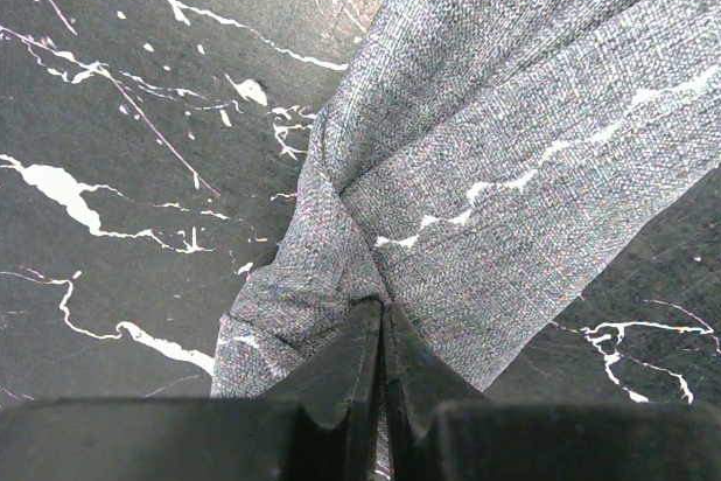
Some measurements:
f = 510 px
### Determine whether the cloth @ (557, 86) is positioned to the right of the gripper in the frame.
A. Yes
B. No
A. Yes

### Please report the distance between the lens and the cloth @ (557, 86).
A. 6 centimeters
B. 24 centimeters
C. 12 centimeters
C. 12 centimeters

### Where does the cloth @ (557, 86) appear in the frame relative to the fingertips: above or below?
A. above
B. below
A. above

